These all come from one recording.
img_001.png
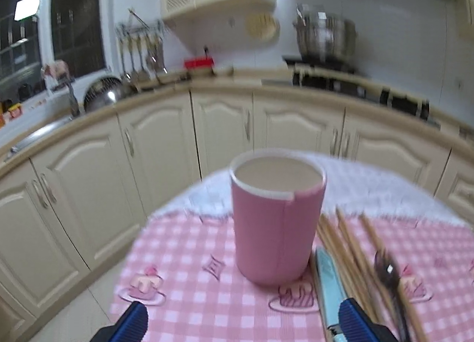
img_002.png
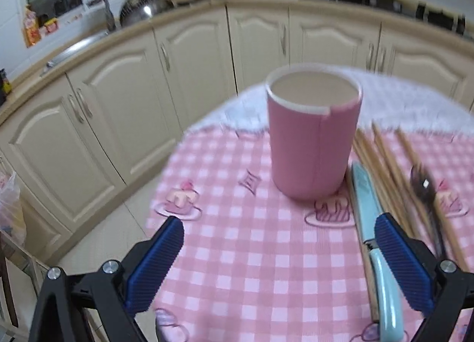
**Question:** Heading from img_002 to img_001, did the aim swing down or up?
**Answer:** Up.

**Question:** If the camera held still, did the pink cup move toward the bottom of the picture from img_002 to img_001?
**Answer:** Yes.

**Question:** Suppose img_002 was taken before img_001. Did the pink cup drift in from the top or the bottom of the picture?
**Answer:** The top.

